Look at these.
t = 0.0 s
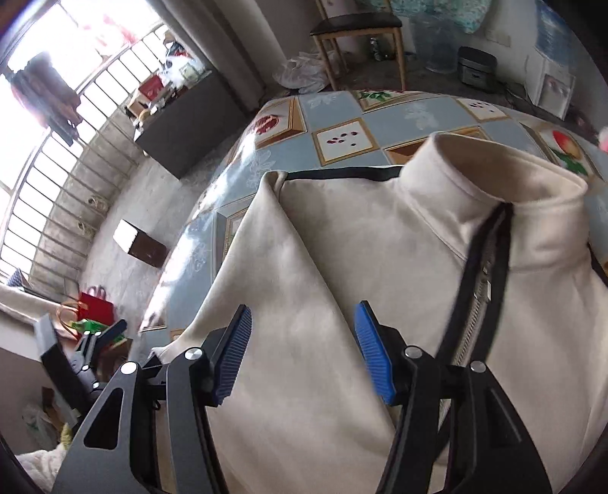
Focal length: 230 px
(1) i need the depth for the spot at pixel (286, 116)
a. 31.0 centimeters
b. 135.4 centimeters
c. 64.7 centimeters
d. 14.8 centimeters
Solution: a
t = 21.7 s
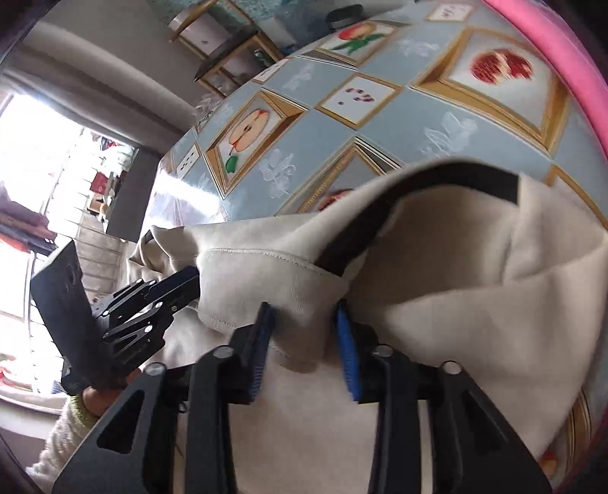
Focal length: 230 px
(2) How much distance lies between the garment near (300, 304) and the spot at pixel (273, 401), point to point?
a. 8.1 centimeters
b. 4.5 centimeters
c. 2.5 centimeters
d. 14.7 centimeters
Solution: a
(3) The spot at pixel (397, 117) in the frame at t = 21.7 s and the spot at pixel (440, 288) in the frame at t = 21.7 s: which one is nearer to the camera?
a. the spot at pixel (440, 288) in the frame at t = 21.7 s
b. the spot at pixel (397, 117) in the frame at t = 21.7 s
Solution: a
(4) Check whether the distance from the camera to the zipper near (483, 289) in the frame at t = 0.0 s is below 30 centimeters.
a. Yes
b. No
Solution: a
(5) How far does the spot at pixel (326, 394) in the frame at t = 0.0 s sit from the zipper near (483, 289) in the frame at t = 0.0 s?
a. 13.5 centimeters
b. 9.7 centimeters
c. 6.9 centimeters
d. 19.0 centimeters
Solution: a
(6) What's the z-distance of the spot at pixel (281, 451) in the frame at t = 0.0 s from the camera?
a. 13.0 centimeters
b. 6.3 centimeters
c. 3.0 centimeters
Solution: a
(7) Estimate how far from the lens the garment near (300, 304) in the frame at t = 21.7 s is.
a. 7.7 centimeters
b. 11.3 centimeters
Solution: b
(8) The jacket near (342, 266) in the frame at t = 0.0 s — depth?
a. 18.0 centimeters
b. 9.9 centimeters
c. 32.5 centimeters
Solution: a
